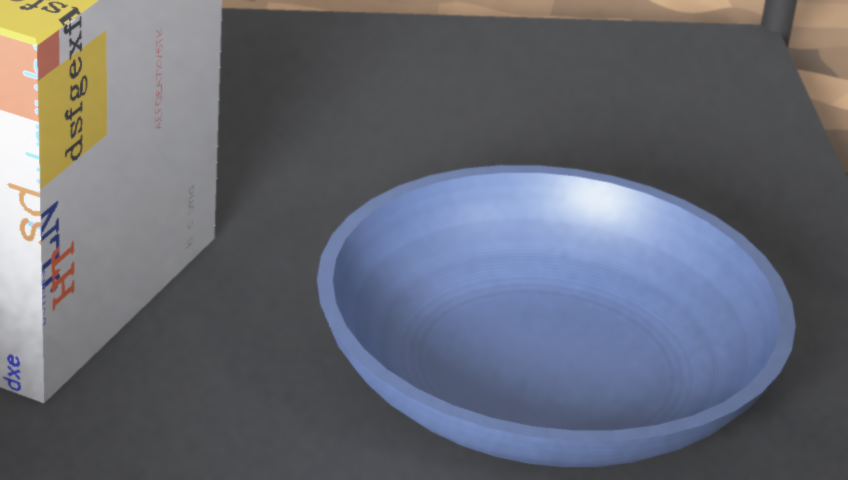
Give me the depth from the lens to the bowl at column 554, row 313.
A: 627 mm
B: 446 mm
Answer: B
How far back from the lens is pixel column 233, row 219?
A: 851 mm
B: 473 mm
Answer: B
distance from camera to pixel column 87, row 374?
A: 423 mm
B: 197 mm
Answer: A
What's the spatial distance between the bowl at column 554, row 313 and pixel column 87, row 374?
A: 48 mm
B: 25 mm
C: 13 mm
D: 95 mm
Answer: D
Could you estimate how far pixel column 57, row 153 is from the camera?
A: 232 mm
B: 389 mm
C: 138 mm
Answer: B
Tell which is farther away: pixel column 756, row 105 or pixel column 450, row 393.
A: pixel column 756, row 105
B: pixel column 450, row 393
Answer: A
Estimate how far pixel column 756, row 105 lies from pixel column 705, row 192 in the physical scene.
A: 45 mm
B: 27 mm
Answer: A
